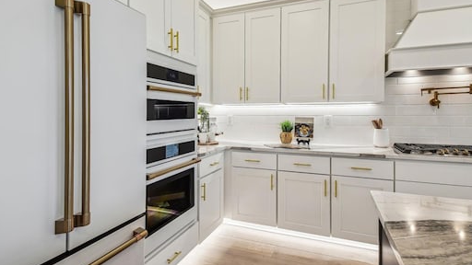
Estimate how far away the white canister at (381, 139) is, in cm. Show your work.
Edges: (381, 128), (381, 147)
Physical size ≈ 19.9 cm
Size in the image = 147 − 128 = 19 px
Focal length ≈ 260 px
Depth = focal length × physical size / size in the image = 260 × 19.9 / 19 = 272.3 cm
